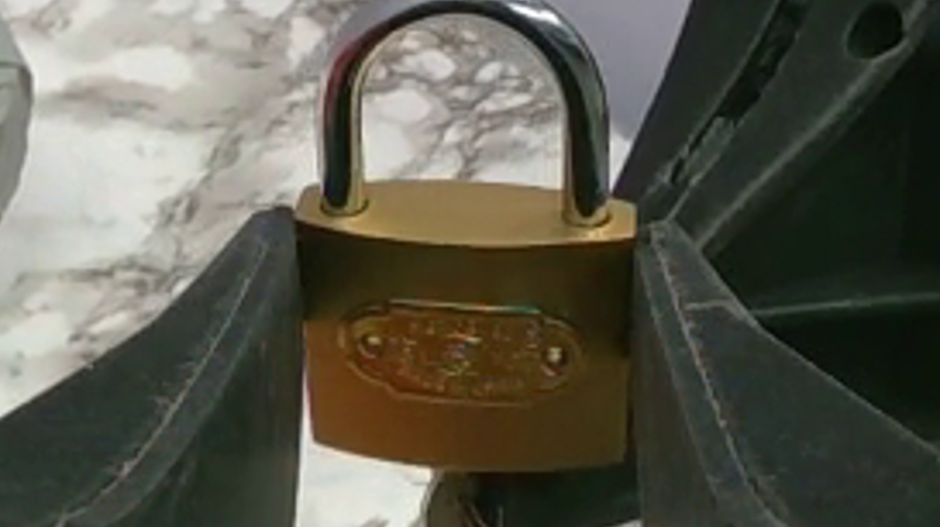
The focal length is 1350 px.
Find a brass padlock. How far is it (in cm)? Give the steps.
Pixel: (470, 304)
Edges: (297, 227), (635, 227)
Span in pixels = 635 - 297 = 338 px
Actual span ≈ 3.5 cm
Depth = focal length * actual span / span in pixels = 1350 * 3.5 / 338 = 14.0 cm
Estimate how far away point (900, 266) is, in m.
0.201
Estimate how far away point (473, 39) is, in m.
0.753
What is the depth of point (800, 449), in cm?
8.6
